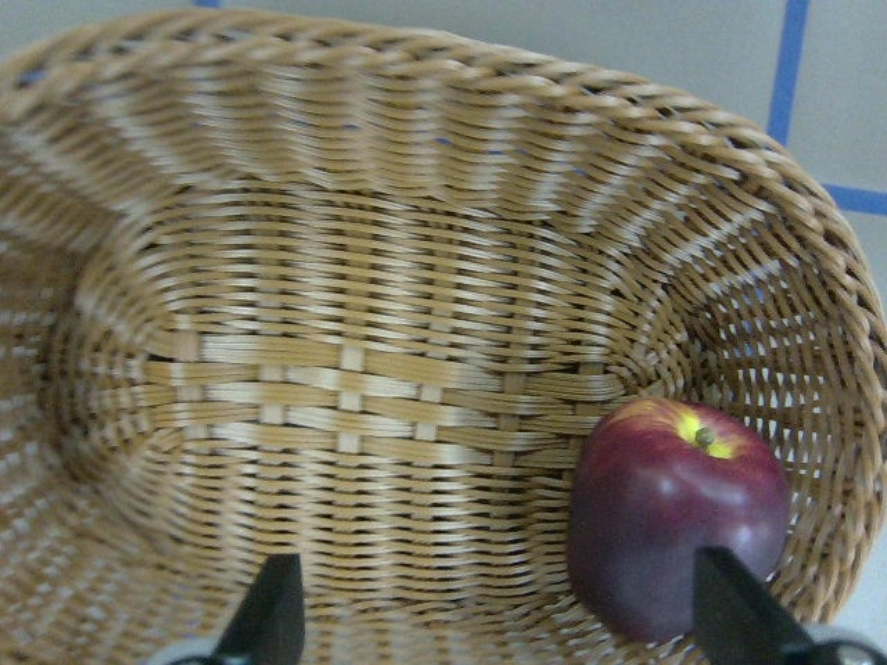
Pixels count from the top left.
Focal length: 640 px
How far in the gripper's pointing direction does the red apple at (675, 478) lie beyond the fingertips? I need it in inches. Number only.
2.0
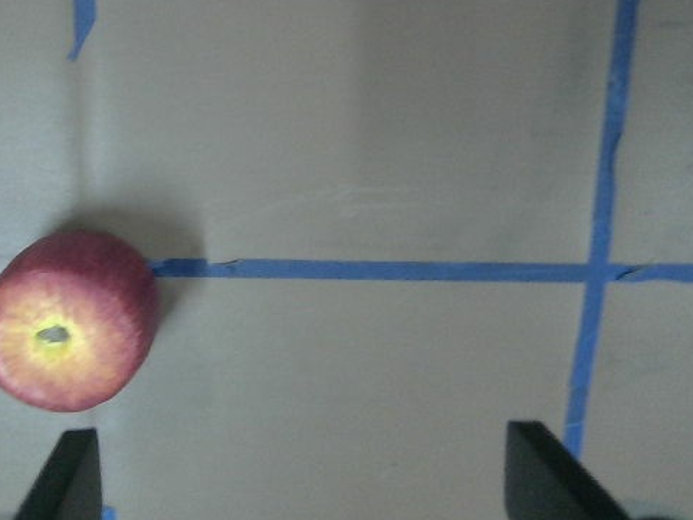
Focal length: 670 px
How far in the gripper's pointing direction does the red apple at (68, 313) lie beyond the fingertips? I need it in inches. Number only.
4.3
